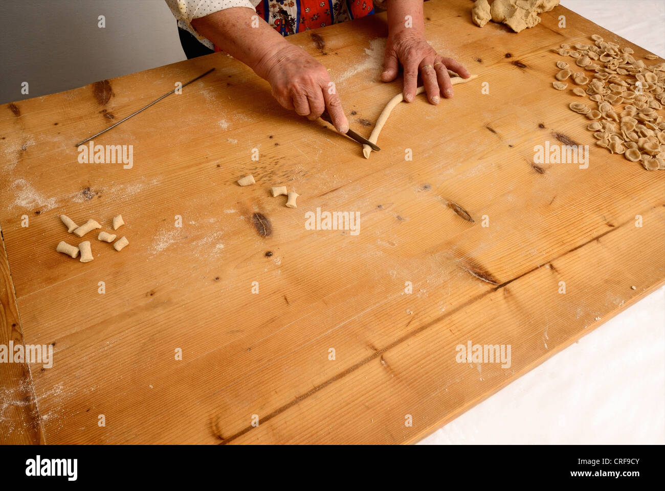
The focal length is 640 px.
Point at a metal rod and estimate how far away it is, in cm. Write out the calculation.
Pixel: (141, 110)
Edges: (74, 146), (214, 68)
Apparent size = √((214 − 74)² + (146 − 68)²) = 160 px
Real size ≈ 24.2 cm
Depth = focal length × real size ÷ apparent size = 640 × 24.2 ÷ 160 = 96.8 cm
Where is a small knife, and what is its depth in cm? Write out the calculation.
Pixel: (352, 133)
Edges: (321, 114), (378, 150)
Apparent size = √((378 − 321)² + (150 − 114)²) = 67 px
Real size ≈ 10.5 cm
Depth = focal length × real size ÷ apparent size = 640 × 10.5 ÷ 67 = 100.3 cm
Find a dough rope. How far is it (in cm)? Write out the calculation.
Pixel: (390, 108)
Edges: (362, 146), (477, 75)
Apparent size = √((477 − 362)² + (146 − 75)²) = 135 px
Real size ≈ 21.5 cm
Depth = focal length × real size ÷ apparent size = 640 × 21.5 ÷ 135 = 101.9 cm
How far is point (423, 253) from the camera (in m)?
0.859
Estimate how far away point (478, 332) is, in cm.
79.3
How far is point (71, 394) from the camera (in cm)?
72.4
